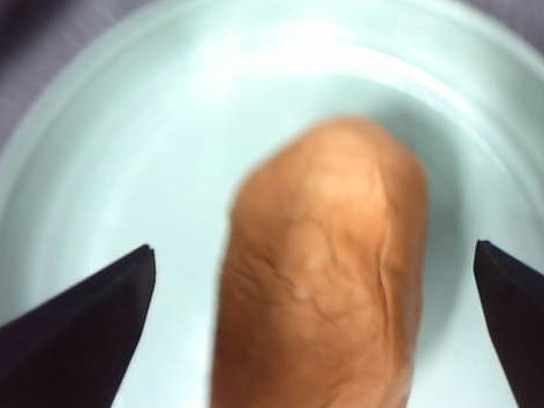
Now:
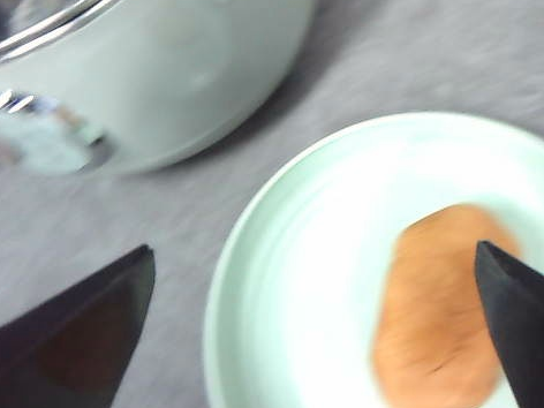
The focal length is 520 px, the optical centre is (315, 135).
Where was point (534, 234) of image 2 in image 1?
[443, 138]
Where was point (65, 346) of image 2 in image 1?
on the gripper
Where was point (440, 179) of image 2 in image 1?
[304, 73]
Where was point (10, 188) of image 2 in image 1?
out of view
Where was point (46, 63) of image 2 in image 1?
out of view
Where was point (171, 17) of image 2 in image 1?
out of view
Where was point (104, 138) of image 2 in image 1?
out of view
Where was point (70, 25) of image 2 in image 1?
out of view
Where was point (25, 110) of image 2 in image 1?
out of view
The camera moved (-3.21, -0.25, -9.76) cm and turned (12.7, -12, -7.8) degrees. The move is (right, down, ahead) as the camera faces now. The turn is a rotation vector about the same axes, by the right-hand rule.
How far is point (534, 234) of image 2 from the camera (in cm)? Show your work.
In image 1: (443, 138)
Lens distortion: small
With the camera's turn undone = (443, 138) rotated by (-12.7, 12, 7.8) degrees = (563, 288)
Disparity in y = 288 - 234 = 54 px
Pixels from centre = 288 - 135 = 153 px
Depth = (focal length * move down - pixels from centre * move ahead) / disparity = (520 * (-0.25) - 153 * (-9.76)) / 54 = (-130 - (-1493.28)) / 54 = 1363.28 / 54 = 25.2 cm
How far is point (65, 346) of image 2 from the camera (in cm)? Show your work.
In image 1: it moves with the camera, so can't triangulate
Depth by eye ≈ 8.6 cm
